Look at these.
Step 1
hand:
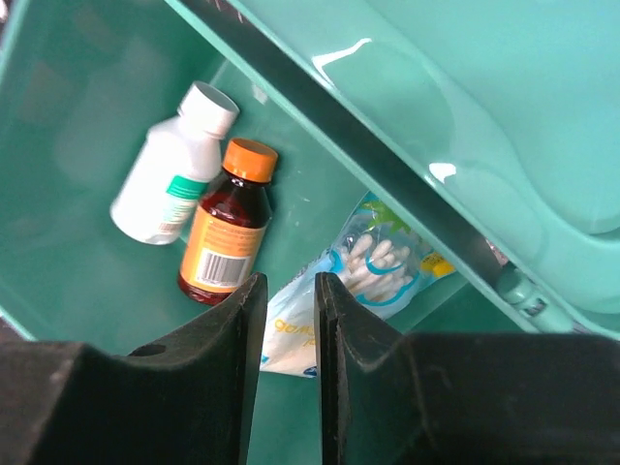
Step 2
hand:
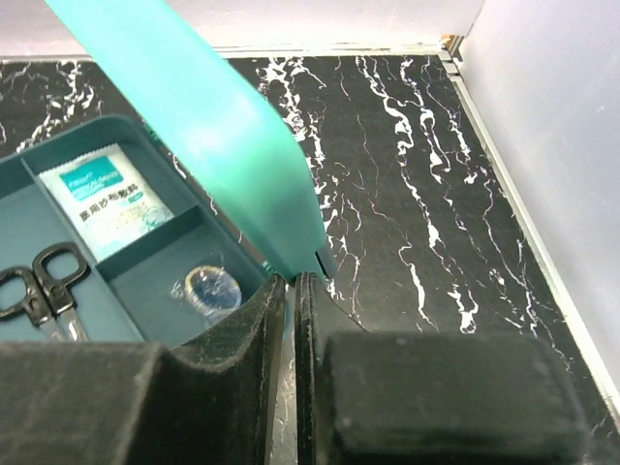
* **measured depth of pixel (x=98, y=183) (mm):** 276
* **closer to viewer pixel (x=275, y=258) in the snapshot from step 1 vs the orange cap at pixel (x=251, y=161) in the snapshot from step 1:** orange cap at pixel (x=251, y=161) in the snapshot from step 1
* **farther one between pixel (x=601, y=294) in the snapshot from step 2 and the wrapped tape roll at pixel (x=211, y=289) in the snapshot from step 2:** pixel (x=601, y=294) in the snapshot from step 2
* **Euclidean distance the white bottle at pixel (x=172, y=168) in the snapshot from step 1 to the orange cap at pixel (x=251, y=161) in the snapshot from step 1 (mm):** 46
